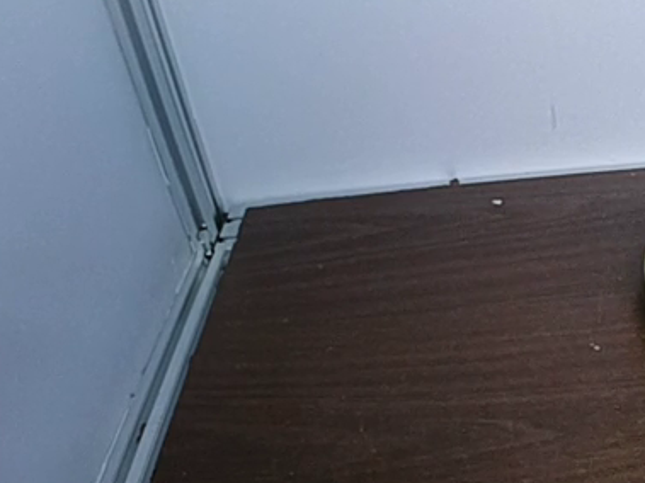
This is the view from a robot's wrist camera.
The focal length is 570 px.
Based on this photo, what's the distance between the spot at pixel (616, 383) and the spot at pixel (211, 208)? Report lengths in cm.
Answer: 35.7
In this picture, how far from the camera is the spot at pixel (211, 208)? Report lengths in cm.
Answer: 49.7
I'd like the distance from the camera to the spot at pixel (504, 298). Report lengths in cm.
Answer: 33.3
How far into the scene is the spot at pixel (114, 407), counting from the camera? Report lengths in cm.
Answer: 33.1
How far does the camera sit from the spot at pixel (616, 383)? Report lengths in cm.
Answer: 26.2
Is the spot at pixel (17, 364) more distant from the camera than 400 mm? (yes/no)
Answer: no
